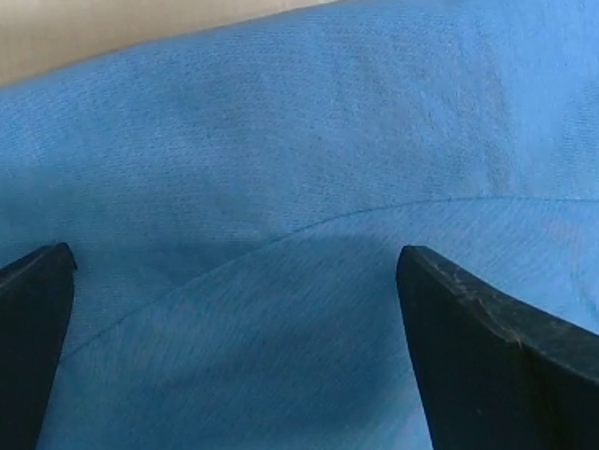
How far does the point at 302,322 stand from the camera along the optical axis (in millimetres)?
156

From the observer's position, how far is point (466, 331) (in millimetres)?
108

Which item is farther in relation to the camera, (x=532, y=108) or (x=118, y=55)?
(x=532, y=108)

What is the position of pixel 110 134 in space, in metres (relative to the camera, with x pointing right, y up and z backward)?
(-0.040, 0.019, -0.130)

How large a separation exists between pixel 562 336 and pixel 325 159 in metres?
0.070

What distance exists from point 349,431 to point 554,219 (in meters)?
0.077

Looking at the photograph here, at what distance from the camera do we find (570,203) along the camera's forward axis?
17.0 cm

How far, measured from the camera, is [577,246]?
173mm

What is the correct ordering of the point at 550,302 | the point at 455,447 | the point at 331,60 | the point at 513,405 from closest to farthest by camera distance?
the point at 513,405 → the point at 455,447 → the point at 331,60 → the point at 550,302

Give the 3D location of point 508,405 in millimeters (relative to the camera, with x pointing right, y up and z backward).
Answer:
(29, -25, -92)

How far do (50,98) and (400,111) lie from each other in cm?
7.9

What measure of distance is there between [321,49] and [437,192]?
4.6 cm

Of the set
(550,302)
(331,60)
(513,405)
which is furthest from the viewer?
(550,302)

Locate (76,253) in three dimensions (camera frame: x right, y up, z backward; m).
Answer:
(-0.050, -0.006, -0.138)

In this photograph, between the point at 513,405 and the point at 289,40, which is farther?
the point at 289,40

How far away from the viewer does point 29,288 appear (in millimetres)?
122

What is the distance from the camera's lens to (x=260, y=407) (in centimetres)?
15.8

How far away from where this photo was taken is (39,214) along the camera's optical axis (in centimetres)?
13.3

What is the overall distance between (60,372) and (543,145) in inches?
5.20

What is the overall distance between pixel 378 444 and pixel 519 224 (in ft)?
0.222

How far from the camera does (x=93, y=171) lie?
0.131 metres

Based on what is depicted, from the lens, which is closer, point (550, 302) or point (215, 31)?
point (215, 31)

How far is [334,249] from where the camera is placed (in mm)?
154
